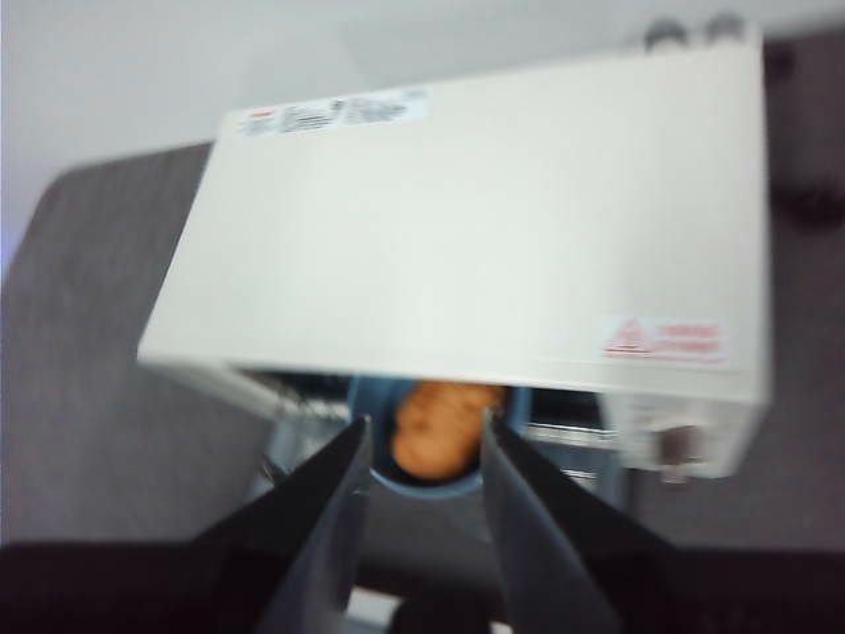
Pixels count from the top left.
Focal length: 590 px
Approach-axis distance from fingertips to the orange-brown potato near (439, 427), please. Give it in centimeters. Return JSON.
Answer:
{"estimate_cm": 18.8}
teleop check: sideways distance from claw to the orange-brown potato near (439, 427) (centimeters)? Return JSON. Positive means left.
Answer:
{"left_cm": -0.4}
